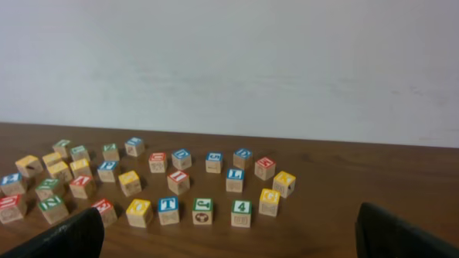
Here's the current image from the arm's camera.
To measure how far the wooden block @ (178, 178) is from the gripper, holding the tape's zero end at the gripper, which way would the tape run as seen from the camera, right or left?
left
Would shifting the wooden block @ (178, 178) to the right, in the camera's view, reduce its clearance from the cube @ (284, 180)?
yes
